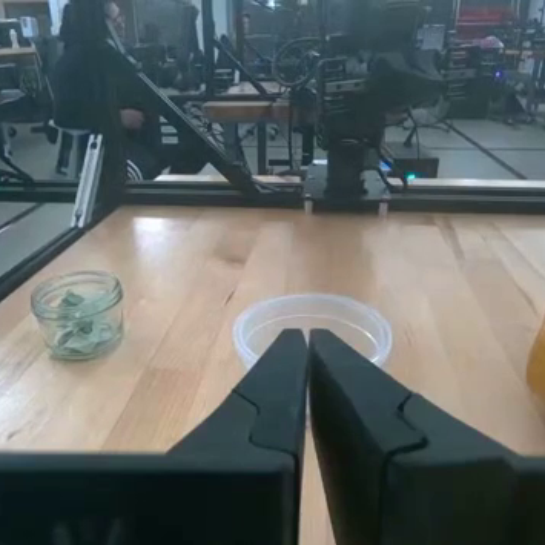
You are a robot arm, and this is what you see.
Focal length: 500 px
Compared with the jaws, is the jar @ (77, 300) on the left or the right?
left

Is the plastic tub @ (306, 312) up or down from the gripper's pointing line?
down

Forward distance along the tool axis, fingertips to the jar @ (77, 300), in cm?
29.2 centimetres

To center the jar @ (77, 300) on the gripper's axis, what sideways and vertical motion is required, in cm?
left: 16.3 centimetres; down: 10.9 centimetres

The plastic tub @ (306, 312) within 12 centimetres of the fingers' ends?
nope

